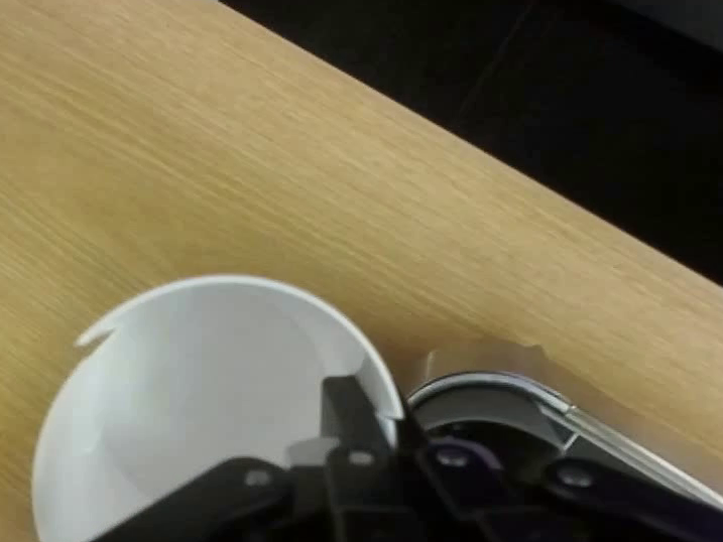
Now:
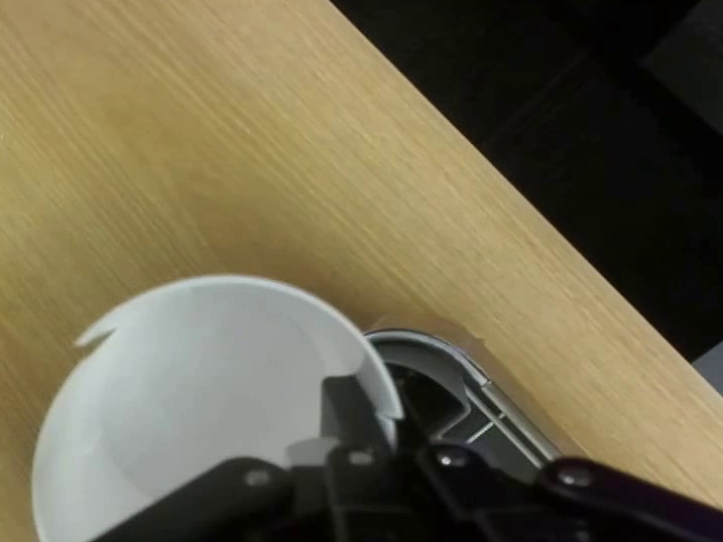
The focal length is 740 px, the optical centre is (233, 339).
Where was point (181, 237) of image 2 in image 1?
hidden
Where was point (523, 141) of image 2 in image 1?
[497, 101]
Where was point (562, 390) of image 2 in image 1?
[638, 374]
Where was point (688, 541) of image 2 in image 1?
on the gripper
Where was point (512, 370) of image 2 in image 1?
[578, 366]
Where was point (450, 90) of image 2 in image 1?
[410, 71]
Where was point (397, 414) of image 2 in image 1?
on the gripper
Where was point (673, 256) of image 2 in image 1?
[681, 175]
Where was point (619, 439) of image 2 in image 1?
[715, 411]
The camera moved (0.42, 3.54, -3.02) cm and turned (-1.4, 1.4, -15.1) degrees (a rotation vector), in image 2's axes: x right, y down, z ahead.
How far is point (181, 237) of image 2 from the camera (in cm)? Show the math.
Same point in image 1: hidden, so can't triangulate
Depth ≈ 50.9 cm
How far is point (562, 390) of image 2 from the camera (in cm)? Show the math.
Same point in image 1: (638, 374)
Lens distortion: small
Without the rotation = (638, 374) rotated by (1.4, -1.4, 15.1) degrees = (594, 456)
Shift in y = 456 - 390 = 66 px
Pixels from centre = 456 - 339 = 117 px
Depth = (focal length × move down - pixels from centre × move ahead) / shift = (740 × 3.54 - 117 × (-3.02)) / 66 = (2619.6 - (-353.34)) / 66 = 2972.94 / 66 = 45.0 cm
